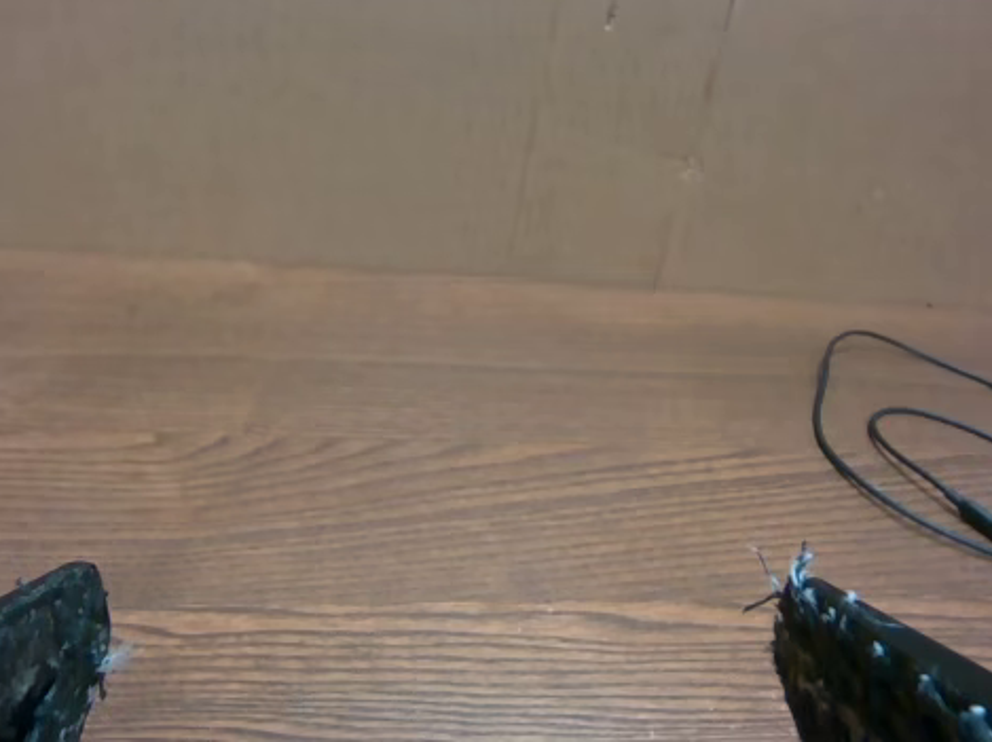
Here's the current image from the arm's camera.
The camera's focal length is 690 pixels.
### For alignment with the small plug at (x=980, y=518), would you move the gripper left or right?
right

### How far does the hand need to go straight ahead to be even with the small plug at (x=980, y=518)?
244 millimeters

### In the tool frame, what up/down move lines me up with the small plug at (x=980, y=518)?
down by 182 millimeters

